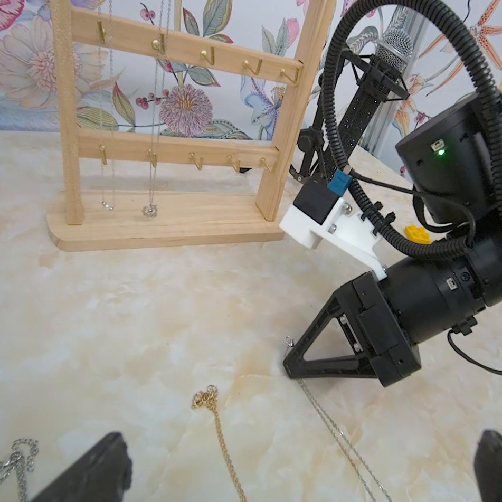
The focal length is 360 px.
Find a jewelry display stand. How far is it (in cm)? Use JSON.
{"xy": [198, 217], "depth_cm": 40.7}
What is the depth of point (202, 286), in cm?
34.3
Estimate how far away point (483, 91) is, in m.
0.186
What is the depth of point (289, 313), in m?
0.349
